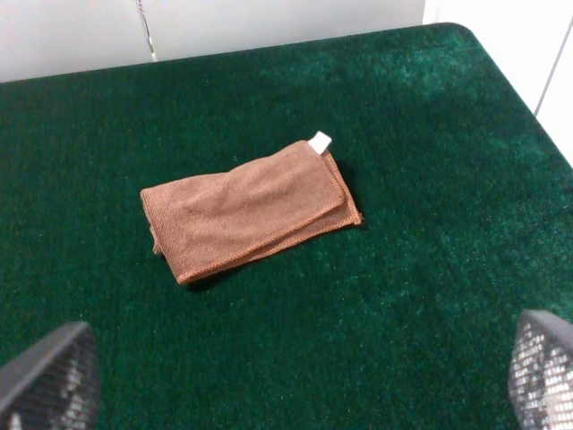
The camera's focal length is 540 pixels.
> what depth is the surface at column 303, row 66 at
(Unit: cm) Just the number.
63.4
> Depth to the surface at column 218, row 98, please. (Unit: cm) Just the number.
59.8
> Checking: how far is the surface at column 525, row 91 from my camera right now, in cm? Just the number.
61.9
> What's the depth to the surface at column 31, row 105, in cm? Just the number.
59.3
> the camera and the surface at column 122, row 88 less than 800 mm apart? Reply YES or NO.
YES
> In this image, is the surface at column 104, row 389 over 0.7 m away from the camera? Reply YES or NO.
NO
